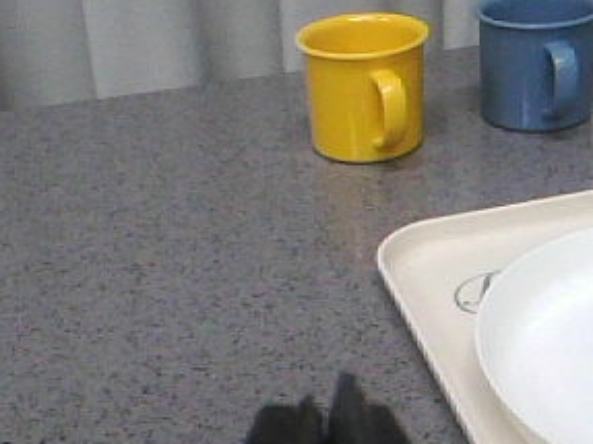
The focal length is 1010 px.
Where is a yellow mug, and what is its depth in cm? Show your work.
Pixel: (362, 56)
Endpoints: (306, 87), (422, 87)
Apparent span = 422 − 306 = 116 px
Real span ≈ 6.8 cm
Distance = focal length × real span / apparent span = 1010 × 6.8 / 116 = 59.2 cm
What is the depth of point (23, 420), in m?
0.403
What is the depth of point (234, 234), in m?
0.530
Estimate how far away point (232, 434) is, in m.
0.387
